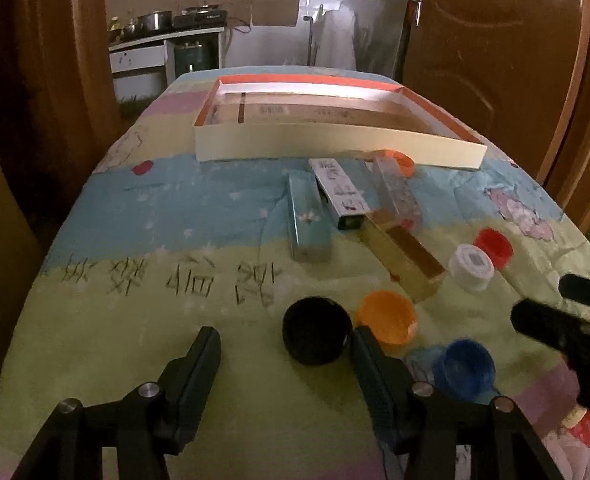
### Tell me the distance between the camera and the orange cap at [388, 317]. A rough figure will do. Use a full sentence.
The distance from the camera to the orange cap at [388, 317] is 13 centimetres.

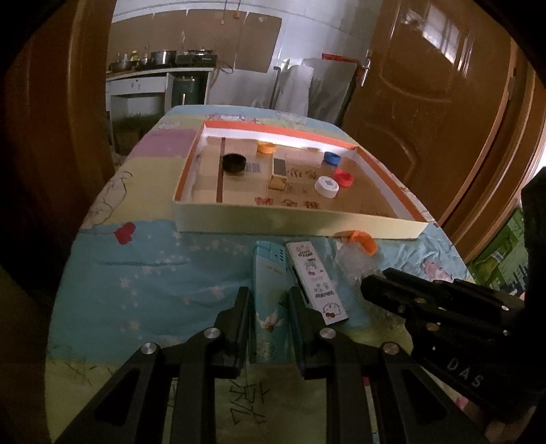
### Tell me the distance between the camera and the bench at [154, 266]. A rough figure will do. Use a full sentence.
The distance from the camera to the bench at [154, 266] is 14 centimetres.

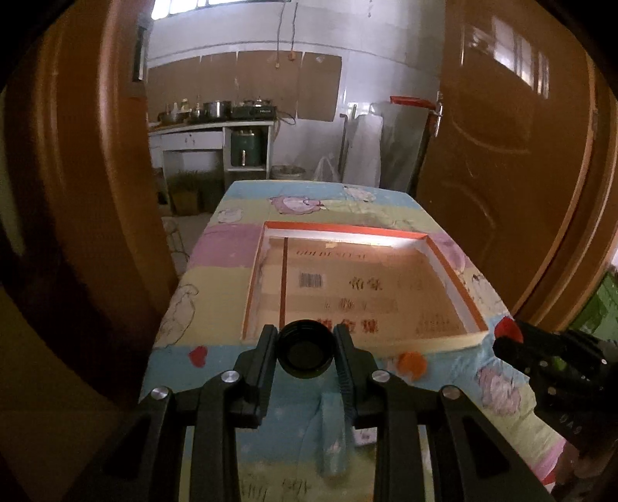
### Tell me the distance between the camera and the spot at [361, 182]. A rough figure will do. Use a full sentence.
The distance from the camera to the spot at [361, 182] is 146 centimetres.

